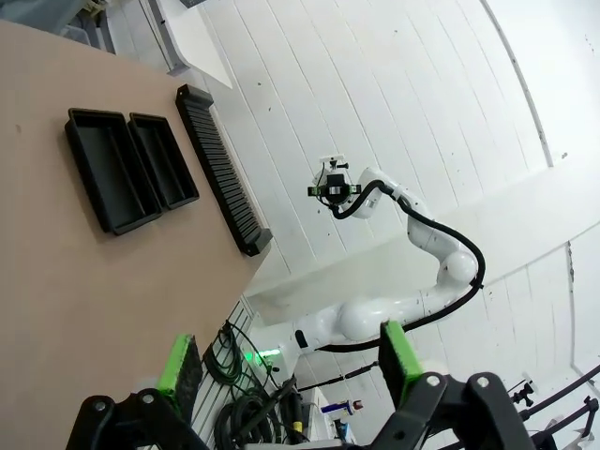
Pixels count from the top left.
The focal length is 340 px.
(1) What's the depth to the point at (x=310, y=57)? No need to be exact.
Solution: 1.87 metres
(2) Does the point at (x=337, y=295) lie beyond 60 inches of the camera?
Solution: yes
